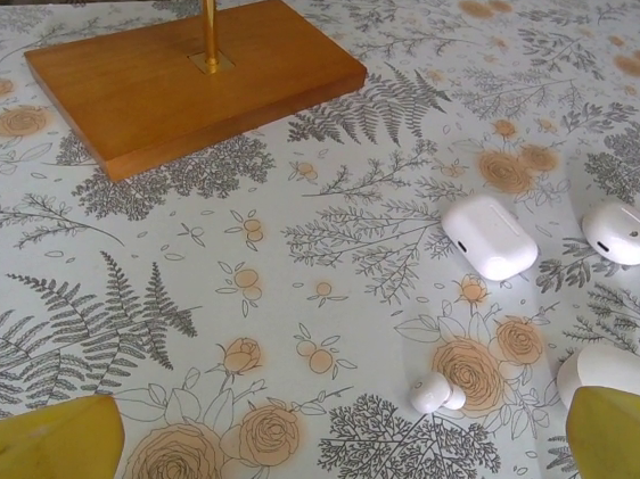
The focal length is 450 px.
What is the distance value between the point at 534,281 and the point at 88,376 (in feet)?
0.832

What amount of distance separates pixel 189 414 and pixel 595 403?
16.7cm

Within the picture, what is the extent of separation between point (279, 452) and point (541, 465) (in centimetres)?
12.6

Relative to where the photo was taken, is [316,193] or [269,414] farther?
[316,193]

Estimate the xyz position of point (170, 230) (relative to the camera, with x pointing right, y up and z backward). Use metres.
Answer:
(-0.085, 0.005, -0.256)

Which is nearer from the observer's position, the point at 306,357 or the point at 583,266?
the point at 306,357

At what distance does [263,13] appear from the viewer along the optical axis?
0.384 meters

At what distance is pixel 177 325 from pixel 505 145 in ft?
0.934

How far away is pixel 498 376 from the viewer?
0.758ft

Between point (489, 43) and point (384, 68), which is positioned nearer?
point (384, 68)

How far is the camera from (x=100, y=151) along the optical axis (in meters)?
0.262

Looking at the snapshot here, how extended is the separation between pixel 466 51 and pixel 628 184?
0.197m

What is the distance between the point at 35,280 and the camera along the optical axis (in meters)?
0.226

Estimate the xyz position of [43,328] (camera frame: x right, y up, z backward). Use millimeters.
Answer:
(-131, -42, -212)

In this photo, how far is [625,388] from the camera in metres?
0.208

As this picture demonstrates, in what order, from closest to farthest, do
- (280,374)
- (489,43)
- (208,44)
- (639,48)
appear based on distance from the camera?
(280,374) < (208,44) < (489,43) < (639,48)

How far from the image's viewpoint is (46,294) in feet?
0.730

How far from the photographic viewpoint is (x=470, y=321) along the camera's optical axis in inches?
9.81

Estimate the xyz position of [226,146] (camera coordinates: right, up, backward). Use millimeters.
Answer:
(-63, 63, -304)

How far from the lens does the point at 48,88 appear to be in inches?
11.38

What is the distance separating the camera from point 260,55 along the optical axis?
34.6cm

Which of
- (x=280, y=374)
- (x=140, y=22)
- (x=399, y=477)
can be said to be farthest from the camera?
(x=140, y=22)

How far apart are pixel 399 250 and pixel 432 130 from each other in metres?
0.129
